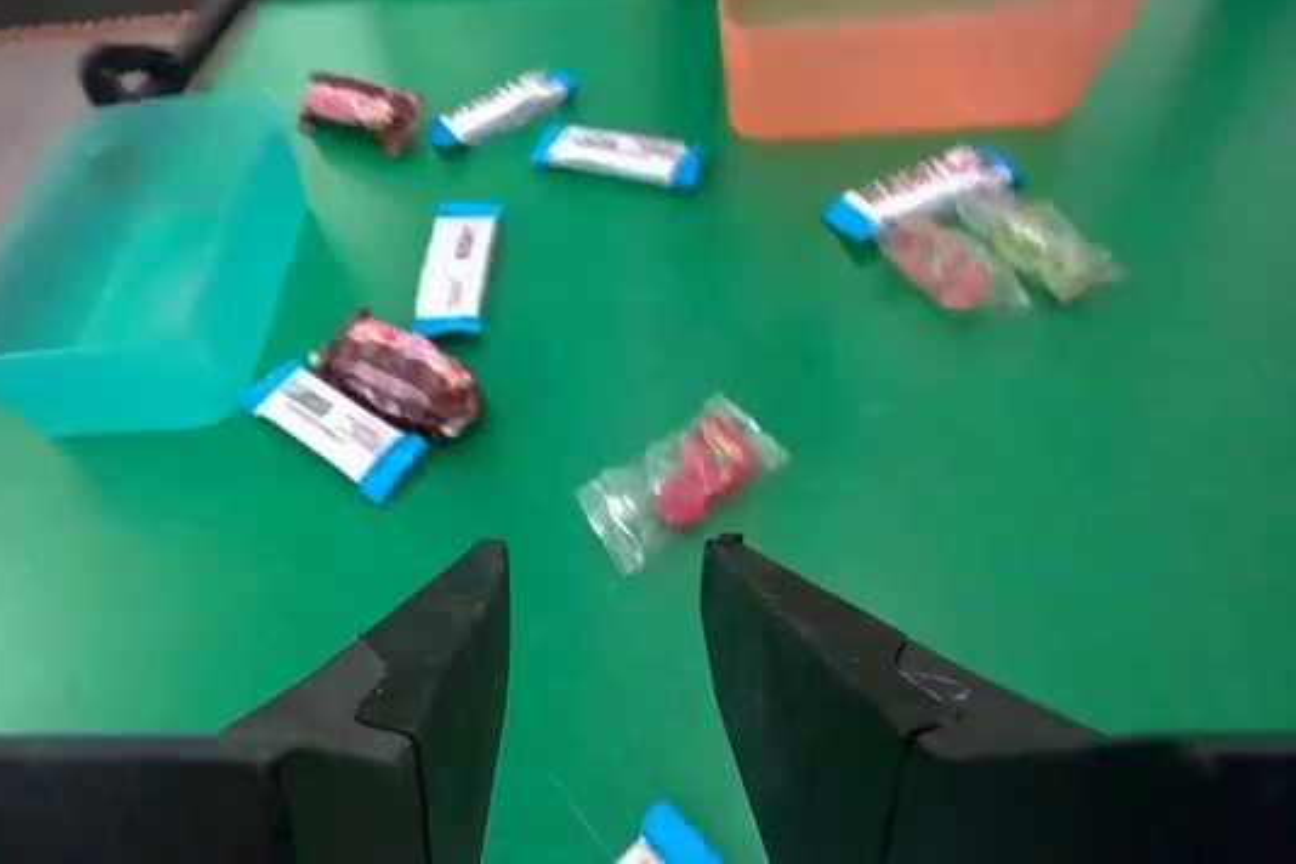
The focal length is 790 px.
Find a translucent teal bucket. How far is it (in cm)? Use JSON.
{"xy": [110, 362], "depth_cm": 32.5}
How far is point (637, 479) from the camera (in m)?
0.31
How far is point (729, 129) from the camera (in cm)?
43.3
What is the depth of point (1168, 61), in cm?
40.5
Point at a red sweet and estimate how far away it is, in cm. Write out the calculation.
Pixel: (719, 462)
Edges: (666, 519), (741, 431)
Apparent size = √((741 − 666)² + (519 − 431)²) = 116 px
True size ≈ 4.6 cm
Depth = focal length × true size / apparent size = 790 × 4.6 / 116 = 31.3 cm
